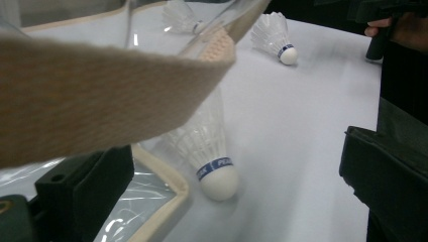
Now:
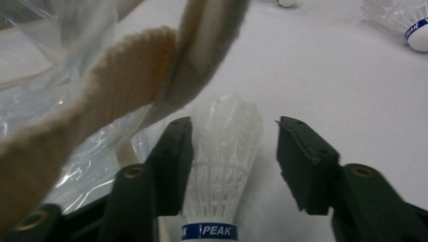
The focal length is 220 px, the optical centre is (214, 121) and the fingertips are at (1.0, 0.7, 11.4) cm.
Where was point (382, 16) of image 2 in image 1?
[264, 45]
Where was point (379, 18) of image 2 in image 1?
[262, 46]
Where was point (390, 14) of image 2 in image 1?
[268, 44]
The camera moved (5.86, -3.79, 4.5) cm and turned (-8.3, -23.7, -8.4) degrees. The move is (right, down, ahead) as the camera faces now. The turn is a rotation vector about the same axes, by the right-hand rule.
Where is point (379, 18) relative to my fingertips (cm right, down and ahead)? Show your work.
In image 1: (262, 46)
Lens distortion: small
With the camera's turn undone = (262, 46) rotated by (8.3, 23.7, 8.4) degrees = (400, 4)
Shift in x = 400 - 379 = 21 px
Pixels from centre = 400 - 214 = 186 px
Depth = (focal length * move right - pixels from centre * move ahead) / shift = (220 * 5.86 - 186 * 4.5) / 21 = (1289.2 - 837) / 21 = 452.2 / 21 = 21.5 cm
Right of the camera ≈ 16.3 cm
Down from the camera ≈ -10.2 cm
Offset = (right, down, depth) - fingertips = (16.3, -10.2, 21.5) - (1.0, 0.7, 11.4) = (15.3, -10.9, 10.1) cm
Would the fingertips close on that exact spot? no
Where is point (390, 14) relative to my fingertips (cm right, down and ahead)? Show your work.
In image 1: (268, 44)
Lens distortion: small, but the parallax is too slight for a reliable depth
Estimated depth ≈ 21.0 cm
Right of the camera ≈ 17.0 cm
Down from the camera ≈ -10.3 cm
Offset = (right, down, depth) - fingertips = (17.0, -10.3, 21.0) - (1.0, 0.7, 11.4) = (16.0, -11.0, 9.6) cm
Would the fingertips close on that exact spot? no
